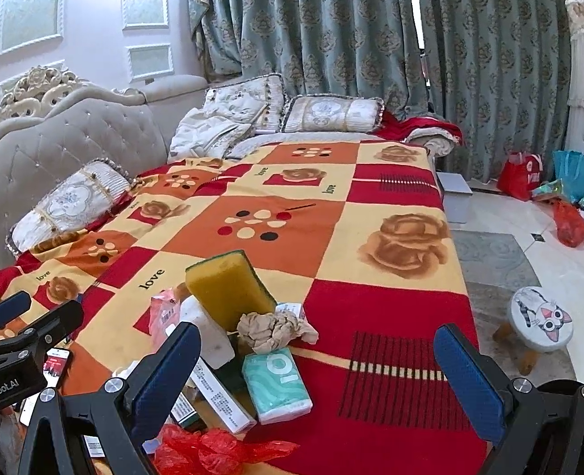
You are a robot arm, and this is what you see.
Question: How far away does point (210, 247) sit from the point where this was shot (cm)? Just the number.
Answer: 51.8

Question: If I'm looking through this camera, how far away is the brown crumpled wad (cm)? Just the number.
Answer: 27.2

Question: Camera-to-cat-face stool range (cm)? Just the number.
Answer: 54.7

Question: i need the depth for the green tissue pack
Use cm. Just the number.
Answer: 23.7

